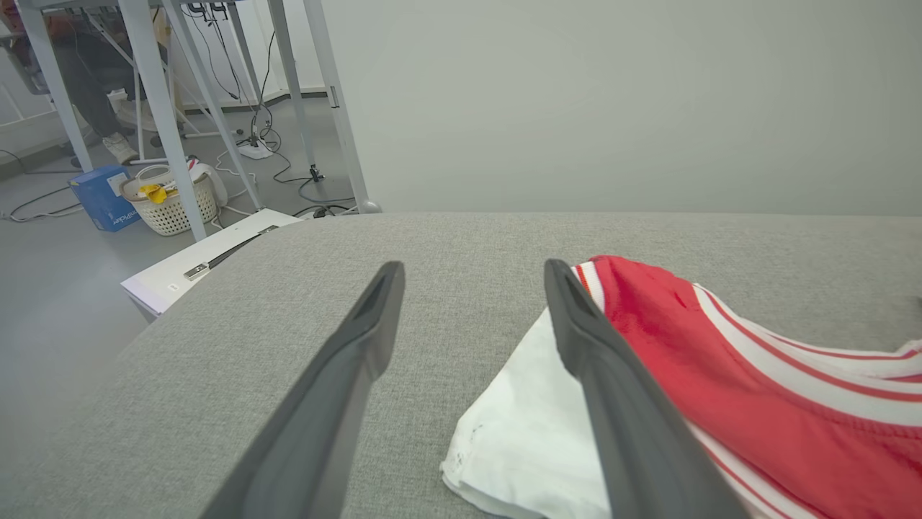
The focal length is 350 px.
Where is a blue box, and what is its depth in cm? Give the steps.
Location: (101, 205)
Edge pixels: (95, 169), (117, 230)
Apparent size = sqrt((117 - 95)^2 + (230 - 169)^2) = 65 px
Real size: about 19.4 cm
Depth = focal length * real size / apparent size = 350 * 19.4 / 65 = 104.5 cm
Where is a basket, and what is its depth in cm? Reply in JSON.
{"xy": [169, 202], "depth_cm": 96.2}
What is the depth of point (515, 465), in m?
0.148
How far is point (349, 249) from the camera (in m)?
0.321
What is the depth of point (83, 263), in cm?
93.8
